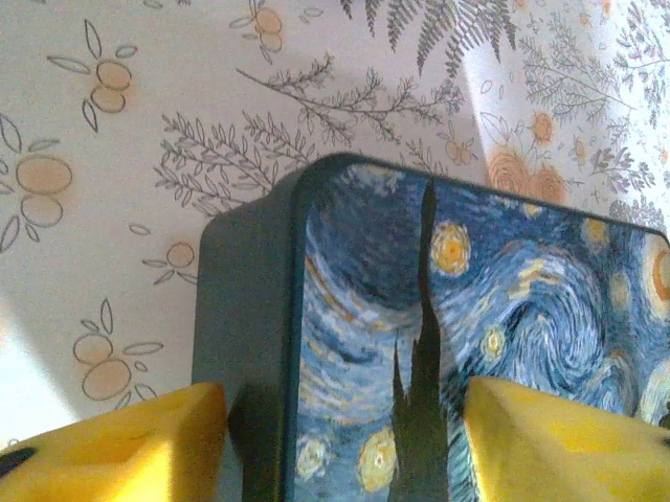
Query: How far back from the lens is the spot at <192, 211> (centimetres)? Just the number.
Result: 13.6
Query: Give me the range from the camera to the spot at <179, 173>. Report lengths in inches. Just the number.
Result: 5.3
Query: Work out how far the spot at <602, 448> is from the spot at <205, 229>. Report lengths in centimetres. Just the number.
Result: 11.7
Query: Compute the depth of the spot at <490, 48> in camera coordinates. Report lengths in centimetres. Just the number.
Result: 22.9
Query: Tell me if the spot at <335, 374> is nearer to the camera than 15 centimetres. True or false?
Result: True
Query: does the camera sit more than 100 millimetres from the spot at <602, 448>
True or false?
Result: False
